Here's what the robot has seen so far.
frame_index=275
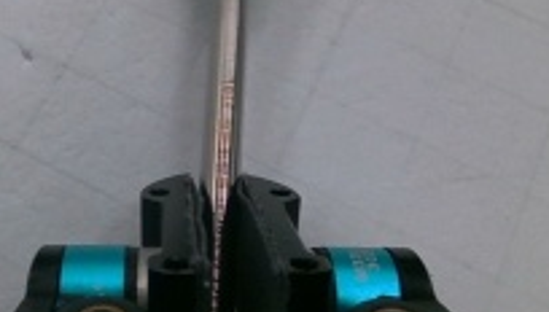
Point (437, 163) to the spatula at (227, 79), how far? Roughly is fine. 2 inches
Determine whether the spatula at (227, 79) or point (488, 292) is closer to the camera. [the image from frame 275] The spatula at (227, 79)
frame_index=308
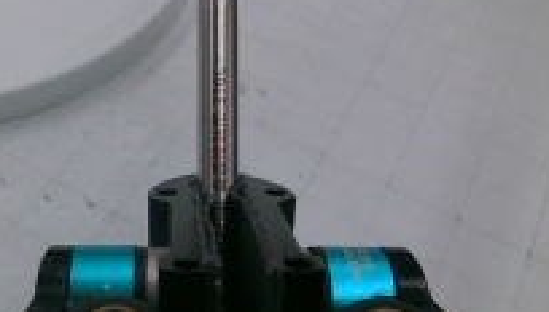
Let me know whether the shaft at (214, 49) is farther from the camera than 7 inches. No
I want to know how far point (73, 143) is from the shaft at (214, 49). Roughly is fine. 4 inches
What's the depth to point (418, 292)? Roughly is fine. 3 inches
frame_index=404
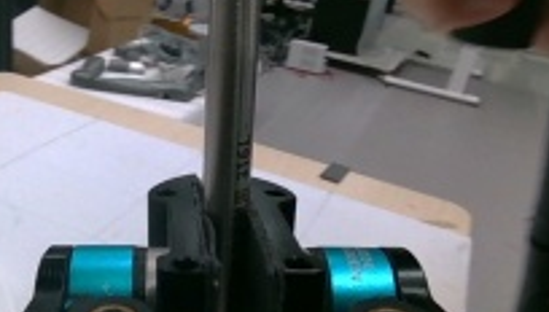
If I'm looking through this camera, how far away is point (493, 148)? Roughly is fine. 114 inches
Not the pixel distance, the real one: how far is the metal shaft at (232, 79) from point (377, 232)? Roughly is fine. 17 inches
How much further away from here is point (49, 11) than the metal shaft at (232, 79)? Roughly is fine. 109 inches
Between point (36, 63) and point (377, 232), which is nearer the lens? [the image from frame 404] Point (377, 232)
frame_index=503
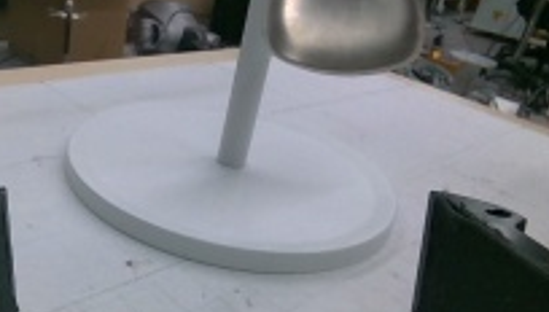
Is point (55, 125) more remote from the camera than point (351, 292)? Yes
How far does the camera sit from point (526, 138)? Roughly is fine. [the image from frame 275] 5 inches
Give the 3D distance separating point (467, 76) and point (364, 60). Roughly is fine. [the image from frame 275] 1 inch
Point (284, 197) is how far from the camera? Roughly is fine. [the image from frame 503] 14 inches
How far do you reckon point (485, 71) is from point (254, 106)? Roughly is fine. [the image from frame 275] 2 inches
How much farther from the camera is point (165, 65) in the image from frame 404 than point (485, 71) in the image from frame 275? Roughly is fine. 87 inches
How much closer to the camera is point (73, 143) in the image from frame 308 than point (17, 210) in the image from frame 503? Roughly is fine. 4 inches
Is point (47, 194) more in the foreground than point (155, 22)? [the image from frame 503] Yes
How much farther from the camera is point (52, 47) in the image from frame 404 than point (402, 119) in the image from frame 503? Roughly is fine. 75 inches
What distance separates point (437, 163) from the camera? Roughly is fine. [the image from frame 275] 5 inches
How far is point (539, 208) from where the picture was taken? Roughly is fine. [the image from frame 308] 9 inches
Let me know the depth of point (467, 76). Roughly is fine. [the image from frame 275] 5 inches
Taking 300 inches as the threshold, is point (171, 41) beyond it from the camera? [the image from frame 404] No
